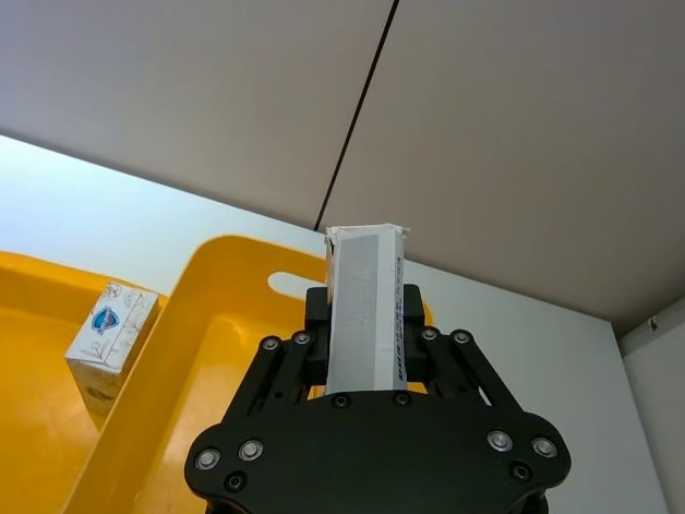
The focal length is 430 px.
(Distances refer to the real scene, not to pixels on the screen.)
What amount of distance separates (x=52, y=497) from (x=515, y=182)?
487 mm

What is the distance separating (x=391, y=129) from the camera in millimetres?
420

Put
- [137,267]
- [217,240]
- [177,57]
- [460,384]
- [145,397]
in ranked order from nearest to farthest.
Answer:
1. [460,384]
2. [145,397]
3. [217,240]
4. [177,57]
5. [137,267]

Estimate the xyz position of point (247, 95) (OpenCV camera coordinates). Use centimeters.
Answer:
(-9.2, -15.5, 41.2)

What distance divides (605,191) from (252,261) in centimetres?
36.9

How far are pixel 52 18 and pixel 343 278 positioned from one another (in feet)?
1.336

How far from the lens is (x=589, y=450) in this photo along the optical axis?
1.616 ft

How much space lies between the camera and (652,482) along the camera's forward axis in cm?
49.6

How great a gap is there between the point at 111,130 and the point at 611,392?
0.691m

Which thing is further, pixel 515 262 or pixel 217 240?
pixel 515 262

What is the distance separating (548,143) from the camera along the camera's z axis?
0.406 metres

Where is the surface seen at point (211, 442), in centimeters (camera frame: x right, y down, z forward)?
(-3.5, 4.9, 11.2)

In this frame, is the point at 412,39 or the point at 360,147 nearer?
the point at 412,39

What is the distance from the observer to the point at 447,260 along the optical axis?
1.862ft

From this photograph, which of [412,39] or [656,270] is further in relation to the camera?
[656,270]

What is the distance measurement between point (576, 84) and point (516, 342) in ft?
1.053

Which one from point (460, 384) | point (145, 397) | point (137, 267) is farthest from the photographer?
point (137, 267)

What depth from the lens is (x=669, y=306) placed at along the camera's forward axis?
58.2 centimetres

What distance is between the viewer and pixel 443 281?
1.872 ft

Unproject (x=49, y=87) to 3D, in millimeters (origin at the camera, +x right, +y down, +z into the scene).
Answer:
(-302, -174, 440)

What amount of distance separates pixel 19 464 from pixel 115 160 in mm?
329

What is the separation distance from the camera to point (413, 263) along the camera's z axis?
572 mm

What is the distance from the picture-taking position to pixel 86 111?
45.6 centimetres
